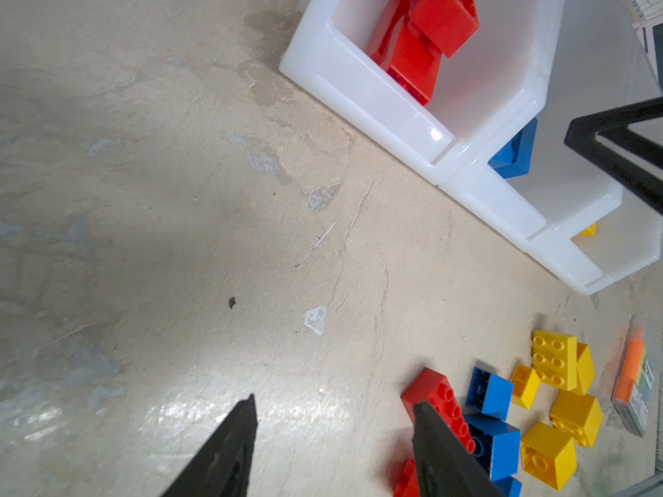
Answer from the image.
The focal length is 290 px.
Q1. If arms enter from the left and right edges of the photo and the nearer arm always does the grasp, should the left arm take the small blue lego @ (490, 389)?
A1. no

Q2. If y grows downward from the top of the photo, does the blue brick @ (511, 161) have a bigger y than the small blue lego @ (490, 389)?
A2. no

